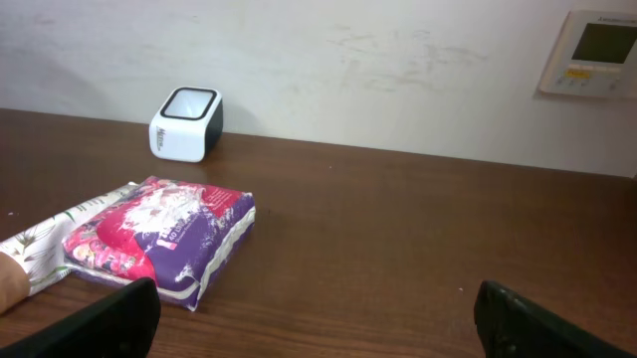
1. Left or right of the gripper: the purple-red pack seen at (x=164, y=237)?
Looks like left.
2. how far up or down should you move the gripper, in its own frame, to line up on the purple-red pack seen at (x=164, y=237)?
You'd move 9 centimetres down.
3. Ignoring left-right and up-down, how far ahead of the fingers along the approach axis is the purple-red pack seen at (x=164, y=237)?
Something like 15 centimetres.
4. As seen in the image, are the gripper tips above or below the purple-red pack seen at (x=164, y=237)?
The gripper tips appear below the purple-red pack seen at (x=164, y=237) in the image.
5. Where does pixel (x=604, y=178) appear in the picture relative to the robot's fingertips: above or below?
In the picture, pixel (x=604, y=178) is above the robot's fingertips.
